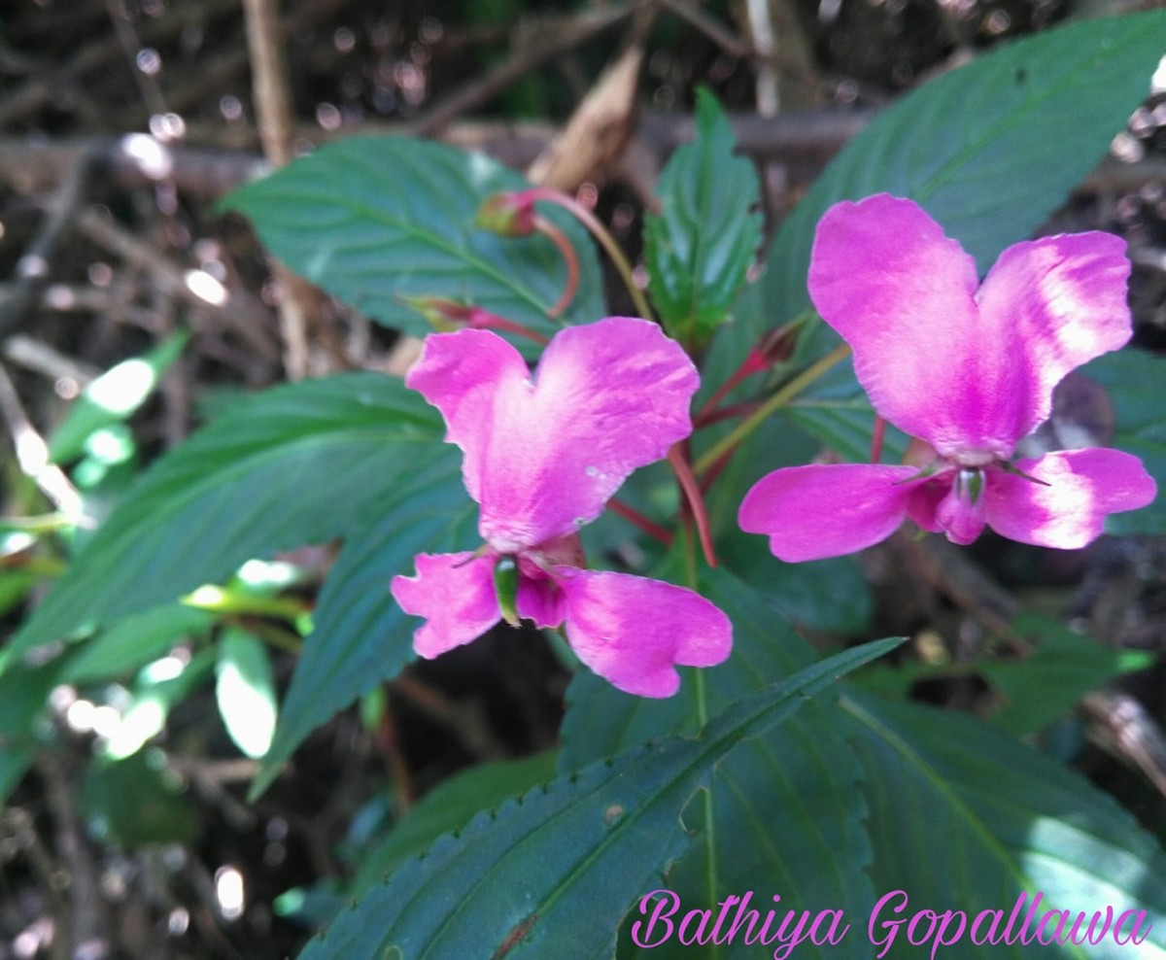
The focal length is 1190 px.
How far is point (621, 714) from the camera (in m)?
0.159
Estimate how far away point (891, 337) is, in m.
0.121
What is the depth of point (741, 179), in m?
0.175
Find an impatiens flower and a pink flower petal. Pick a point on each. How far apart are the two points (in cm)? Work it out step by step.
Impatiens flower: pixel (955, 388), depth ≈ 12.1 cm
Pink flower petal: pixel (556, 420), depth ≈ 12.1 cm
Difference in the image plane ≈ 4.1 cm
Depth difference = 12.1 − 12.1 = 0.0 cm
Distance = √(difference in the image plane² + depth difference²) = √(4.1² + 0.0²) = 4.1 cm
